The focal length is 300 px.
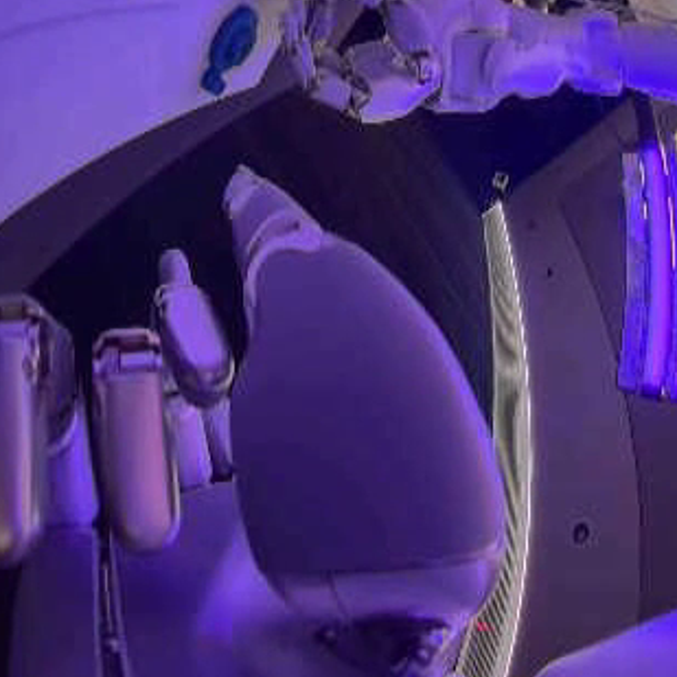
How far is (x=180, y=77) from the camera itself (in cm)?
19.2

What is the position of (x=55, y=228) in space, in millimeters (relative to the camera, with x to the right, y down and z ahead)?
(-248, -77, 174)

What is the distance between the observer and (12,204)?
100 millimetres

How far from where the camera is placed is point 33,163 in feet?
0.33

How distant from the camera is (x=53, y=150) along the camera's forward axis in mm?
110

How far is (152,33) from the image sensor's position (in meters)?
0.12

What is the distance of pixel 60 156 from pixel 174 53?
0.11 m

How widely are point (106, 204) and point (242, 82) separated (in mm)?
222

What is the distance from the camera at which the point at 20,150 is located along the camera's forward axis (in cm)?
8.4

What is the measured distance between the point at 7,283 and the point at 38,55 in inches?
7.07

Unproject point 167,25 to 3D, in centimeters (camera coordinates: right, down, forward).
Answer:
(-10.5, -17.4, 13.2)

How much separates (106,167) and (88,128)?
0.08 meters

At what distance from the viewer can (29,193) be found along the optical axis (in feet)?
0.36

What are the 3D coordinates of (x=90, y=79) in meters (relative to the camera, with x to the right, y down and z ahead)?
(-0.139, -0.125, 0.104)

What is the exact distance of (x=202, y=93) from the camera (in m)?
0.25

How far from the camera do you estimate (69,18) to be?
63 millimetres
